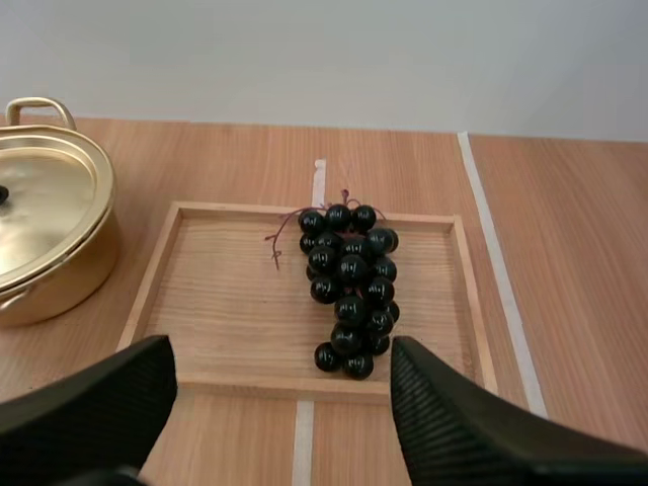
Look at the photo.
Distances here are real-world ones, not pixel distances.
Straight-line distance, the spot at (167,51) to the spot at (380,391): 0.374 m.
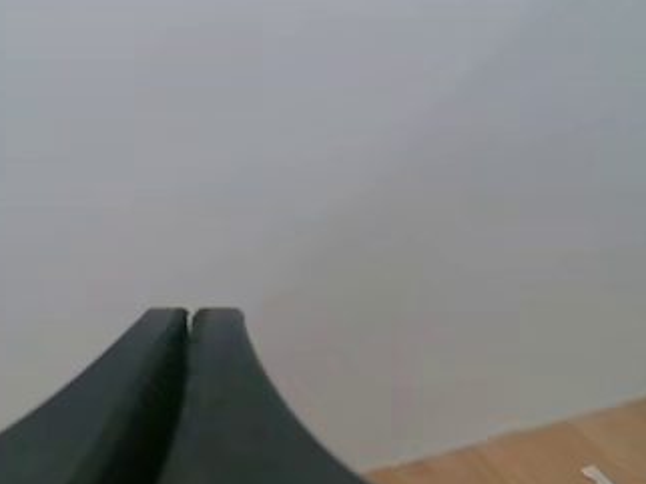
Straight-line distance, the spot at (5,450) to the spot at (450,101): 0.500 m.
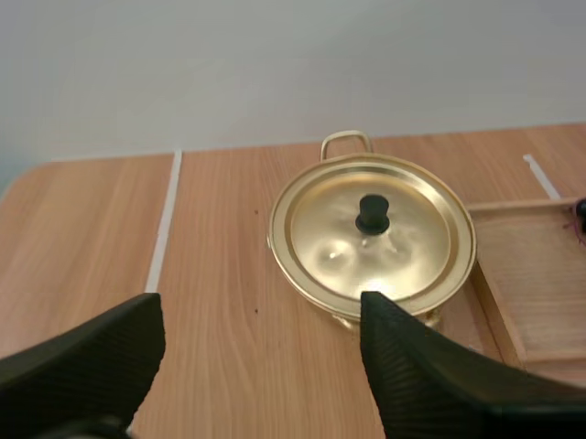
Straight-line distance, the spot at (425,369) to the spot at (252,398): 0.258 m.
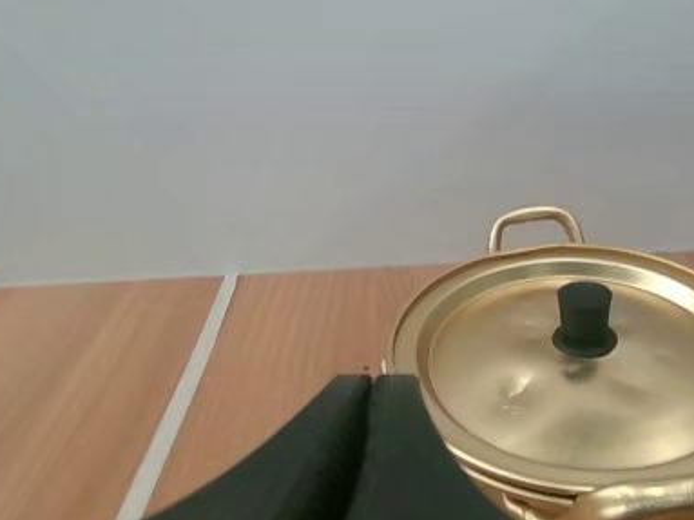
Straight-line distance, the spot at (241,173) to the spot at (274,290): 0.086 m.
